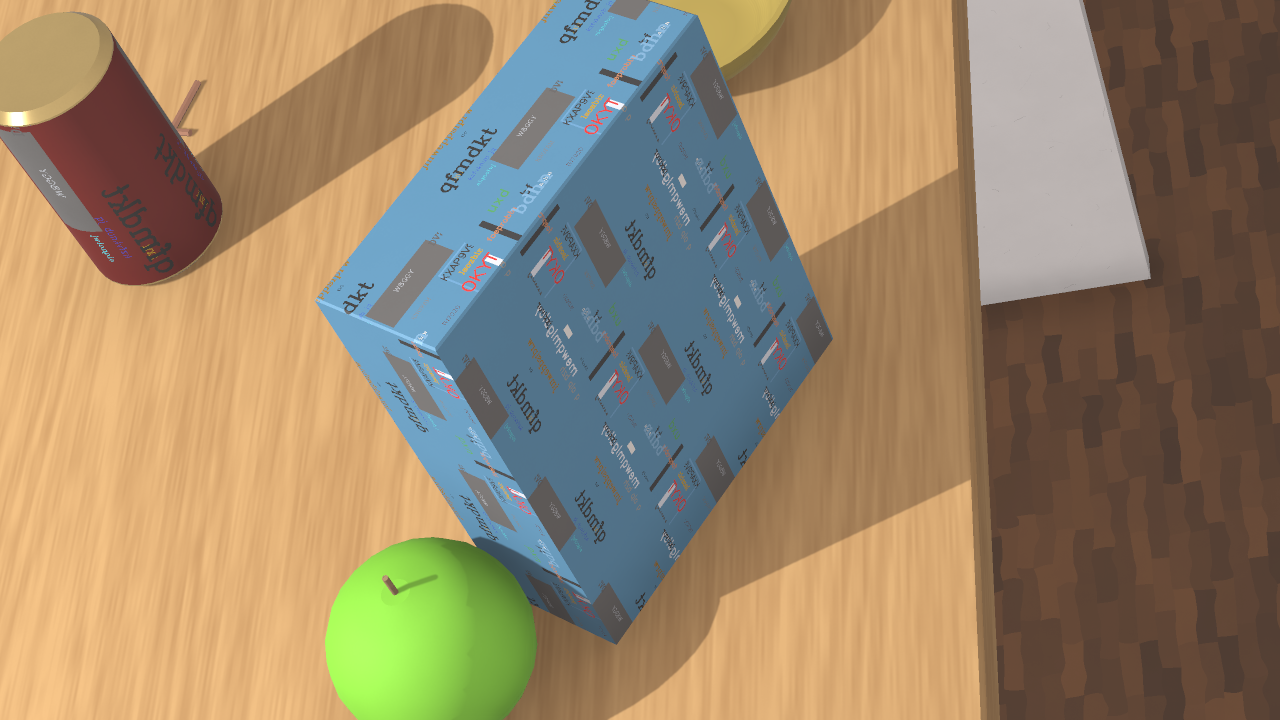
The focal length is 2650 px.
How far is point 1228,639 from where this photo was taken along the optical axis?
1689mm

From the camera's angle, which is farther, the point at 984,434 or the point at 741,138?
the point at 984,434

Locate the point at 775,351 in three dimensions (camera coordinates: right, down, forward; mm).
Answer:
(54, -3, 1050)

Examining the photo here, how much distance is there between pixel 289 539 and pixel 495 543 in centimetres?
13.3

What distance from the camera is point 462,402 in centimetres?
90.5

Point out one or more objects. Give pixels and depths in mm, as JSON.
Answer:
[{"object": "hex key", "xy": [185, 108], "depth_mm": 1289}, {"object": "can", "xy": [103, 150], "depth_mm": 1156}]

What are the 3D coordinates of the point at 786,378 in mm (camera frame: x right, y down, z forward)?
(59, 7, 1064)

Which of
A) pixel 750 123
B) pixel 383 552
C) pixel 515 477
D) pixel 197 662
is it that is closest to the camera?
pixel 515 477

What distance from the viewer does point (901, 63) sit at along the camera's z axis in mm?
1164

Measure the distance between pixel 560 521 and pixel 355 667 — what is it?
9.4cm

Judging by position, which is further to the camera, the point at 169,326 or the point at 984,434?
the point at 169,326

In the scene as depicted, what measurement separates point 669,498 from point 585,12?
194mm

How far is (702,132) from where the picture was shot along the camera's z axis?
962mm

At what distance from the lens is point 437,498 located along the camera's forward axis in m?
1.098

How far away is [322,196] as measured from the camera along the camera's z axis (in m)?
1.226

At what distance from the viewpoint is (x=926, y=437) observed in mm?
1040

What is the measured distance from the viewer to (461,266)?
2.947ft

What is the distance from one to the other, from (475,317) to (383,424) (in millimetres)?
250
